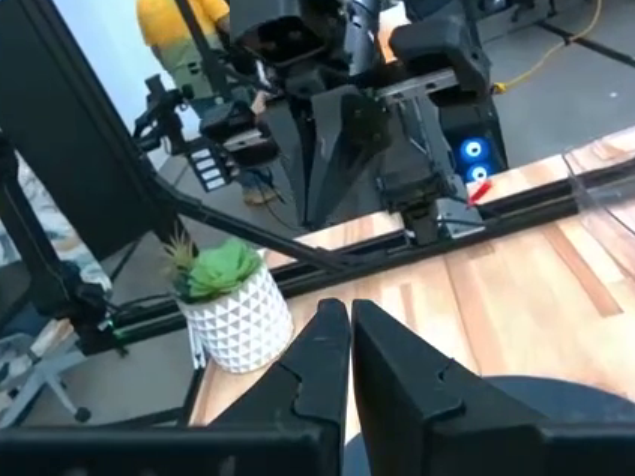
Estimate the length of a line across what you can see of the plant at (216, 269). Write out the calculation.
Actual span ~ 11.5 cm
Opposite edges: (173, 269), (257, 269)
Apparent span = 257 - 173 = 84 px
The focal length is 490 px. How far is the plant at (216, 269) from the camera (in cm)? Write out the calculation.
Depth = focal length * actual span / apparent span = 490 * 11.5 / 84 = 67.1 cm
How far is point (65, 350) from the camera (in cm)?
243.1
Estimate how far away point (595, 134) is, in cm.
244.9
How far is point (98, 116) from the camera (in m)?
0.65
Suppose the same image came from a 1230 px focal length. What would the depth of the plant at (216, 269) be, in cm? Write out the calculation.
Depth = focal length * actual span / apparent span = 1230 * 11.5 / 84 = 168.4 cm
